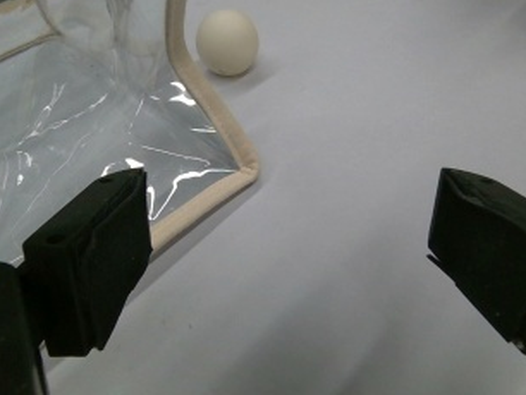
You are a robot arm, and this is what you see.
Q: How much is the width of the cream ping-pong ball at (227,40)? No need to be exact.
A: My estimate is 4 centimeters.
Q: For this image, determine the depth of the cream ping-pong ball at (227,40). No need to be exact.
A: The cream ping-pong ball at (227,40) sits about 22 centimeters away.
